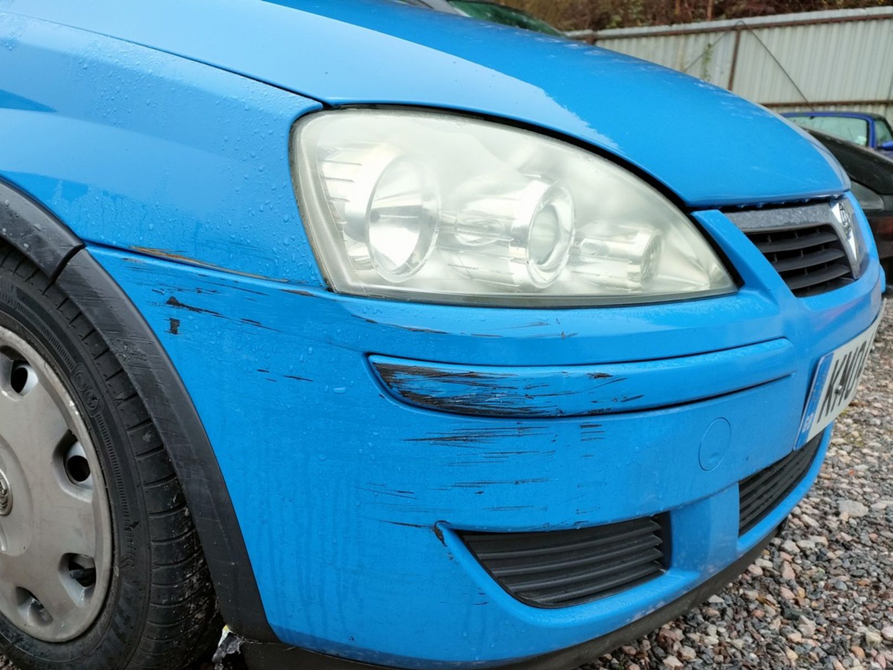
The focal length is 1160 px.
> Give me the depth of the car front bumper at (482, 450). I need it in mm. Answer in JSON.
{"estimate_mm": 1068}
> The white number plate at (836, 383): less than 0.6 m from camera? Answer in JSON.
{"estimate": false}
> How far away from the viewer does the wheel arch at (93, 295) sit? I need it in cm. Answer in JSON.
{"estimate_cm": 115.4}
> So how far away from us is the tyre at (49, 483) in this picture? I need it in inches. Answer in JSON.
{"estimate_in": 49.8}
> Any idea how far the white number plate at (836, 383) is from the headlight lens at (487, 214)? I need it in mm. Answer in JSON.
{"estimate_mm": 531}
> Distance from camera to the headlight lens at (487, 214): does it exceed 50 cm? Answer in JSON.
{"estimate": true}
